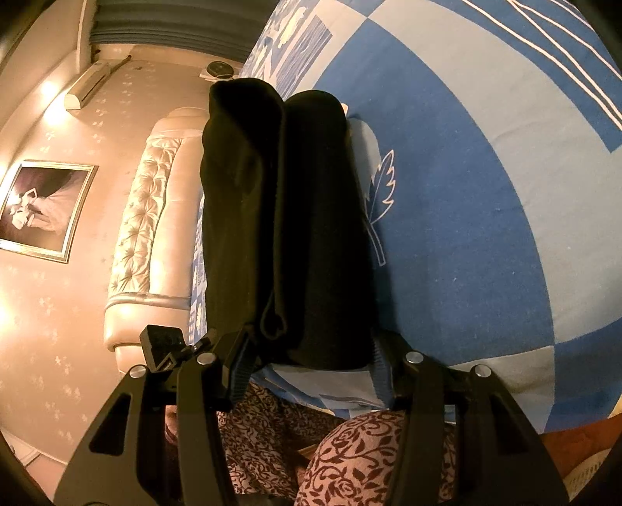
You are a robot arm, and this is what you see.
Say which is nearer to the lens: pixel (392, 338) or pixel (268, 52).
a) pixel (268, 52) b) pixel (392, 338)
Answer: b
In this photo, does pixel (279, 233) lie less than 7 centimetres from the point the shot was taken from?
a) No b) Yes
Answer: a
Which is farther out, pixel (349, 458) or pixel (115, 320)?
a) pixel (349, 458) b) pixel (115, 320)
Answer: b
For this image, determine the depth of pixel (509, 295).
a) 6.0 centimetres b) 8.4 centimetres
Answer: a
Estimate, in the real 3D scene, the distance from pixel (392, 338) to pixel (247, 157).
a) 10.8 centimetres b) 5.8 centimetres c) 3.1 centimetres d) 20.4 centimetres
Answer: a
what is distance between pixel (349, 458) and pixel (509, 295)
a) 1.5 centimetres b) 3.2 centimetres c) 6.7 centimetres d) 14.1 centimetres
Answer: d
